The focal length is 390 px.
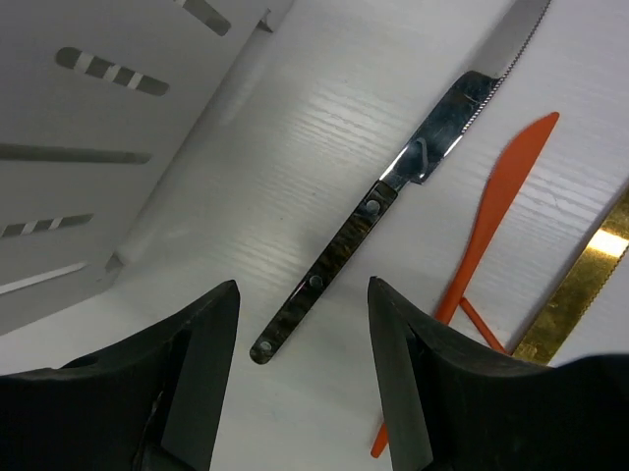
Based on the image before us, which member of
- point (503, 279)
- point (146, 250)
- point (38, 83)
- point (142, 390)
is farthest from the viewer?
point (146, 250)

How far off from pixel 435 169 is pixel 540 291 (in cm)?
7.8

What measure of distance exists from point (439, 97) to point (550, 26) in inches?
2.11

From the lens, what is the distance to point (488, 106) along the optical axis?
6.94 inches

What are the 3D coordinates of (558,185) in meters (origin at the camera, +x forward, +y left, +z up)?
(0.176, -0.111, 0.024)

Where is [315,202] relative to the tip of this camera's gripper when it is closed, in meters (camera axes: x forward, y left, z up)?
(0.048, -0.005, 0.037)

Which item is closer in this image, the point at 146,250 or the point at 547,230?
the point at 547,230

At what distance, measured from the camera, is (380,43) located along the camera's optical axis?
0.590 ft

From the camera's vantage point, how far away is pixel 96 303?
0.754ft

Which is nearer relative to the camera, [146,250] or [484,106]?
[484,106]

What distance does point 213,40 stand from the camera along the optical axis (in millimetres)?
152

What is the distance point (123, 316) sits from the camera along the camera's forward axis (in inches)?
8.98

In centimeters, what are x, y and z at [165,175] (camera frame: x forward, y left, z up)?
(20.8, 8.1, 3.4)

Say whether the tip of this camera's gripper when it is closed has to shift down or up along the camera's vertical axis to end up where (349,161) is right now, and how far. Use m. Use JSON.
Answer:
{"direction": "up", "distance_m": 0.057}

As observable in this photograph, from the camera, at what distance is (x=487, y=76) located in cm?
17.3

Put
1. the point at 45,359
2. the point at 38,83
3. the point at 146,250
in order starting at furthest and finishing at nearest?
the point at 45,359 → the point at 146,250 → the point at 38,83

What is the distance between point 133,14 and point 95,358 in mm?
96

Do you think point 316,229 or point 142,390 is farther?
point 316,229

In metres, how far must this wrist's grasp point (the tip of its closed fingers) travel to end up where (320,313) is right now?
0.06

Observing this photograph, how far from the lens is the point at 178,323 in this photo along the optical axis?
10.0 centimetres

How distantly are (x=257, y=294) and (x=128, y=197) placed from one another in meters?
0.08

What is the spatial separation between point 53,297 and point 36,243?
0.05 m

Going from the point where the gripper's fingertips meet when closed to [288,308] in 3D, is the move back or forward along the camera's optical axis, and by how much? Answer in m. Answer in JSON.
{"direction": "forward", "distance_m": 0.054}

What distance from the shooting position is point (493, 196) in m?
0.18

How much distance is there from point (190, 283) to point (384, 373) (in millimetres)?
135

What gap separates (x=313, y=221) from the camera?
0.20 m

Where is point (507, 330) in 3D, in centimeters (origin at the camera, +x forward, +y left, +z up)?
(19.1, -9.5, -4.6)
